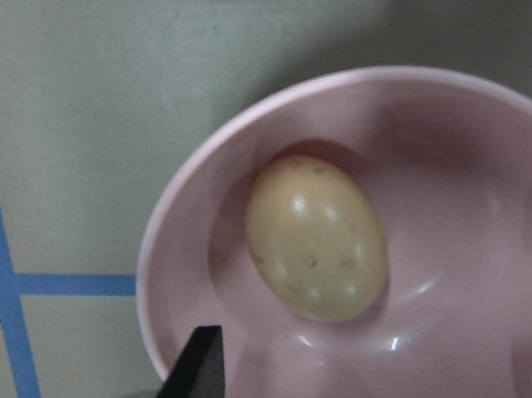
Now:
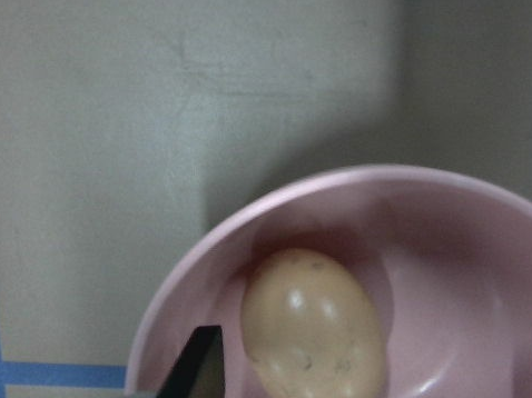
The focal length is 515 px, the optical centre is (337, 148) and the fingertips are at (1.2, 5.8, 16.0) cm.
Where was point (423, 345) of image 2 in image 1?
[423, 249]
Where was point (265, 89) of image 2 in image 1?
out of view
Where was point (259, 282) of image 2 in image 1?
[262, 187]
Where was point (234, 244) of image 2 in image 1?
[234, 150]
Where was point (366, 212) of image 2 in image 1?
[367, 119]
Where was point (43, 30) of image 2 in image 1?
out of view
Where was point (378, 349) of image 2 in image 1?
[379, 250]
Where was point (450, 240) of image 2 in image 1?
[451, 148]
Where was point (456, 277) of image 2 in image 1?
[458, 185]
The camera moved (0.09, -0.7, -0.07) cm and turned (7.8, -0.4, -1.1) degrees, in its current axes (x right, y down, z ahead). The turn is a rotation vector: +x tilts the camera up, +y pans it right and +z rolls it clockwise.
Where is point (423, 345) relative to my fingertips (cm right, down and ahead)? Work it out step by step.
Match in image 1: (423, 249)
Lens distortion: small
Corrected for the turn = (423, 249) rotated by (-7.8, 0.4, 1.1) degrees = (427, 326)
Shift in y = 326 - 345 = -19 px
Pixels from centre = 326 - 148 = 178 px
Depth = (focal length * move down - pixels from centre * move ahead) / shift = (515 * (-0.7) - 178 * (-0.07)) / (-19) = (-360.5 - (-12.46)) / (-19) = -348.04 / (-19) = 18.3 cm
Right of the camera = (x - centre x) * depth / focal length = (423 - 337) * 18.3 / 515 = 3.1 cm
Down from the camera = (y - centre y) * depth / focal length = (345 - 148) * 18.3 / 515 = 7.0 cm
Offset = (right, down, depth) - fingertips = (3.1, 7.0, 18.3) - (1.2, 5.8, 16.0) = (1.9, 1.2, 2.3) cm
Is that point where the fingertips would close? no
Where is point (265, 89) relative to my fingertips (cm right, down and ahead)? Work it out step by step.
Match in image 1: out of view, so can't triangulate
Depth ~ 17.1 cm
Right of the camera = (x - centre x) * depth / focal length = (265 - 337) * 17.1 / 515 = -2.4 cm
Down from the camera = (y - centre y) * depth / focal length = (89 - 148) * 17.1 / 515 = -2.0 cm
Offset = (right, down, depth) - fingertips = (-2.4, -2.0, 17.1) - (1.2, 5.8, 16.0) = (-3.6, -7.8, 1.1) cm
Is that point where the fingertips would close? no
